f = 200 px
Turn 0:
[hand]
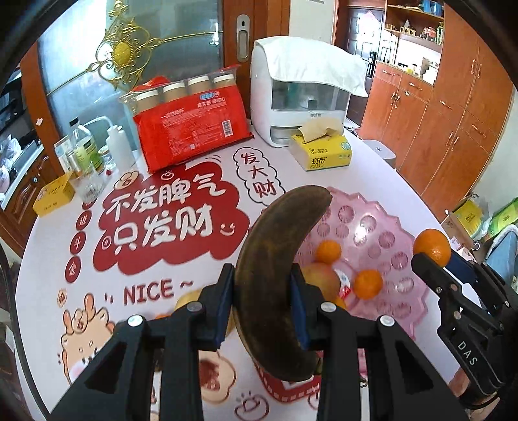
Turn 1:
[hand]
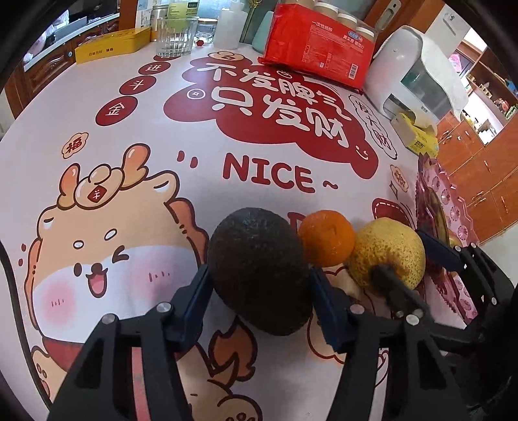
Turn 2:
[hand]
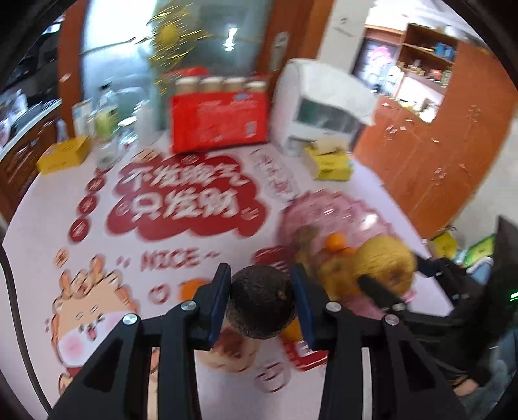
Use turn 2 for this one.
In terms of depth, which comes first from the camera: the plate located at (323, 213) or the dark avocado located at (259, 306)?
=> The dark avocado
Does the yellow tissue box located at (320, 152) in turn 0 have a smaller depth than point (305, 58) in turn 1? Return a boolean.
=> False
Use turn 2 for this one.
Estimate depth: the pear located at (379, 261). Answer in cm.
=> 14.6 centimetres
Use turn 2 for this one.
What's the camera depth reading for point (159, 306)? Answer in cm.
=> 23.2 centimetres
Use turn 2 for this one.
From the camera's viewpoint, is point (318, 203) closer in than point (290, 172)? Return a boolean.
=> True
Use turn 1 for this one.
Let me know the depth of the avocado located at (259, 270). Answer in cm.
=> 8.9 centimetres
